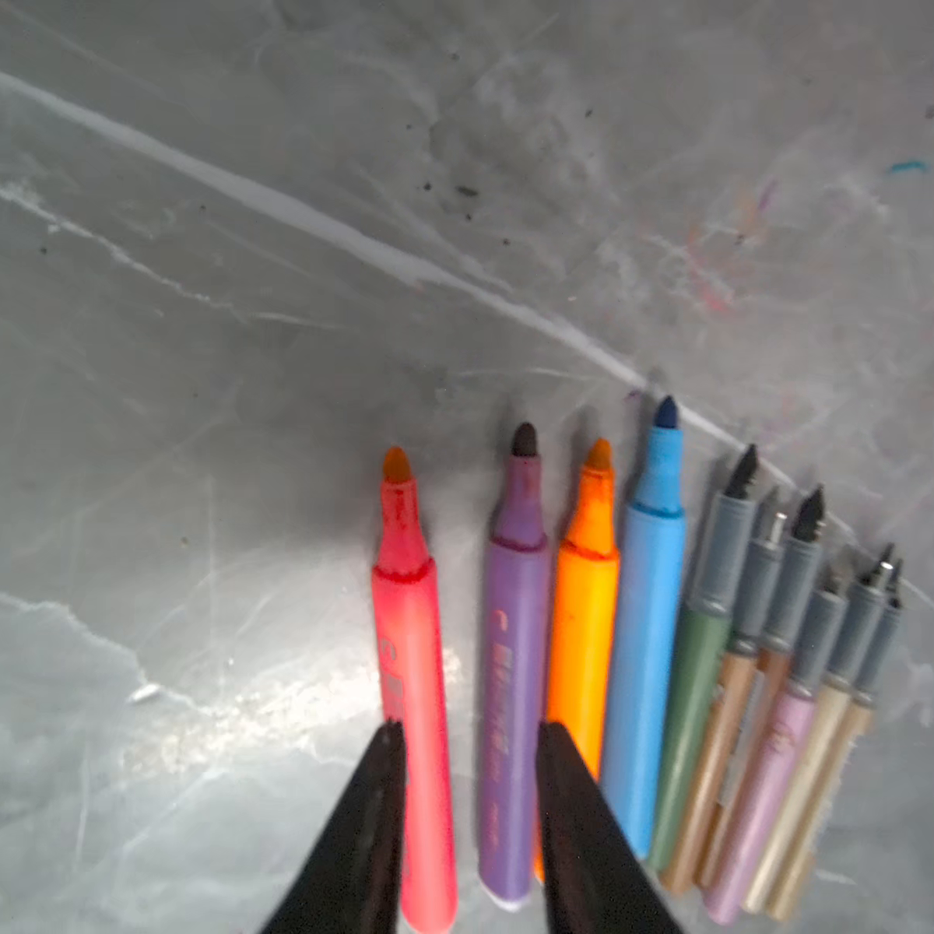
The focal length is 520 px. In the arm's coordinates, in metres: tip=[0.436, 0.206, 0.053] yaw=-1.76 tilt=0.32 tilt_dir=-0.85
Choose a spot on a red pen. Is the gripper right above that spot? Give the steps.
Red pen: pixel (411, 648)
Where the gripper would land: (439, 659)
Gap right in the picture ≈ -0.006 m
Gap up in the picture ≈ 0.004 m
Picture right, in the arm's axes = (cos(yaw), sin(yaw)) = (cos(-1.76), sin(-1.76)) = (-0.188, -0.982)
Picture up, in the arm's axes = (-sin(yaw), cos(yaw)) = (0.982, -0.188)
Move = gap right · picture right + gap up · picture up = -0.006 · (-0.188, -0.982) + 0.004 · (0.982, -0.188) = (0.005, 0.005) m
Goal = tip + move = (0.436, 0.206) + (0.005, 0.005) = (0.441, 0.211) m
Length of the move = √(0.005² + 0.005²) = 0.007 m
Lined up (within 0.02 m)? 0.007 < 0.02, so yes
